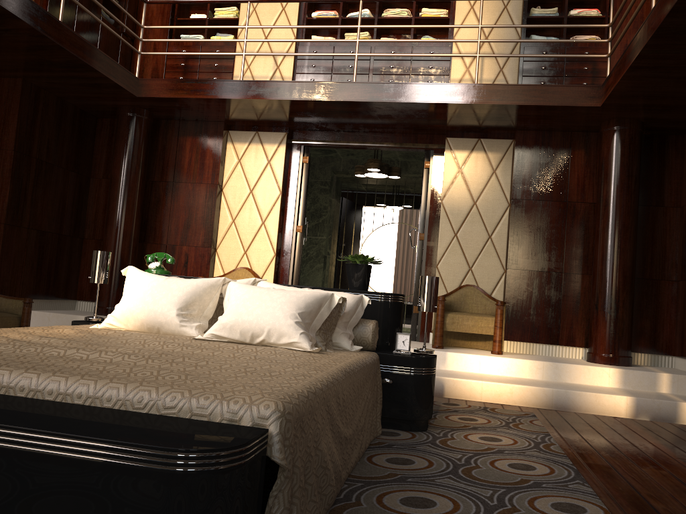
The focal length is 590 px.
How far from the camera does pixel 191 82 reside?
200 inches

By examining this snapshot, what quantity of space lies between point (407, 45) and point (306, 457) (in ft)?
16.1

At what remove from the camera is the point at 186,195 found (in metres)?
5.69

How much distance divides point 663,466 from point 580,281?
255 centimetres

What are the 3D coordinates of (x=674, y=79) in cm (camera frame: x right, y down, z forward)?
(215, -115, 385)

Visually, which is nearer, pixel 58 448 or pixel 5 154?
pixel 58 448

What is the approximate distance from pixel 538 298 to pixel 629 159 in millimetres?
1318

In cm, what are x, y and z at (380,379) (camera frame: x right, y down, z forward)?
(18, 58, 278)

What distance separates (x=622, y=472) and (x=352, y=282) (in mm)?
1557

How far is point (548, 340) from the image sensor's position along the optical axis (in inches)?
196

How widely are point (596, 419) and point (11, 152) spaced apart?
190 inches

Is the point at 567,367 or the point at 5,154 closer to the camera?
the point at 567,367

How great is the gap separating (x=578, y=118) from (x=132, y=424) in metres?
4.48

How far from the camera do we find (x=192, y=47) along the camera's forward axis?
5.99m

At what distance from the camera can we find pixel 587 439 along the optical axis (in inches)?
120

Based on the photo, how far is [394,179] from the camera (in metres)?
7.22

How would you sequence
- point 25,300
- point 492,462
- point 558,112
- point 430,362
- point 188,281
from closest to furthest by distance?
point 492,462 < point 188,281 < point 430,362 < point 25,300 < point 558,112

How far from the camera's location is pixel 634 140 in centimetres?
465

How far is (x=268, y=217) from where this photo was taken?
563cm

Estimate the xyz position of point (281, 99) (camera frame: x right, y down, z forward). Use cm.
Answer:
(-51, -130, 491)

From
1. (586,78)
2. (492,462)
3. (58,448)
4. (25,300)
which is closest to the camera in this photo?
(58,448)

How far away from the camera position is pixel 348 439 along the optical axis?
201 centimetres

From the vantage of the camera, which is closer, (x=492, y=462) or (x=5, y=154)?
(x=492, y=462)
